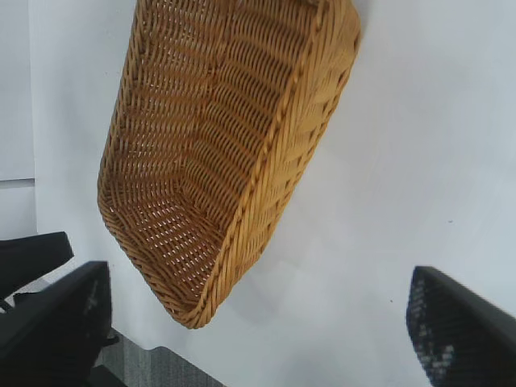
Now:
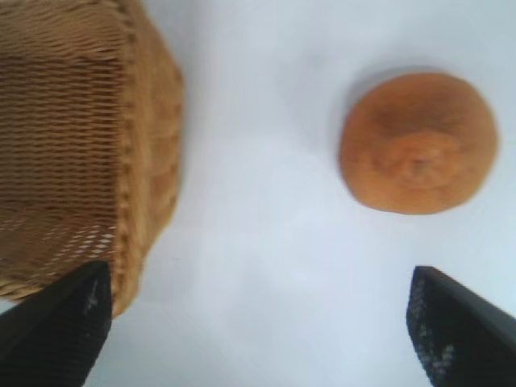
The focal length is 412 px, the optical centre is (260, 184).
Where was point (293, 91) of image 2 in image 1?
out of view
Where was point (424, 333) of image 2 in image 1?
on the gripper
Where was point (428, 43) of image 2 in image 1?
out of view
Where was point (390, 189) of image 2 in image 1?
out of view
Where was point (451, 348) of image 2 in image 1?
on the gripper
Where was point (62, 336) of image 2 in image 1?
on the gripper
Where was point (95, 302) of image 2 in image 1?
on the gripper
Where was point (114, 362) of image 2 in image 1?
out of view
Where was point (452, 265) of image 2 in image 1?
out of view
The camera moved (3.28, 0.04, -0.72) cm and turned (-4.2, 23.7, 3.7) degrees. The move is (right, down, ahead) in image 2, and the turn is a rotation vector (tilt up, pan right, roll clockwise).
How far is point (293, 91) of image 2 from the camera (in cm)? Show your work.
In image 1: out of view, so can't triangulate
Estimated depth ≈ 28.1 cm
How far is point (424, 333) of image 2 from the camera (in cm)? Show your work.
In image 1: it moves with the camera, so can't triangulate
Estimated depth ≈ 11.2 cm
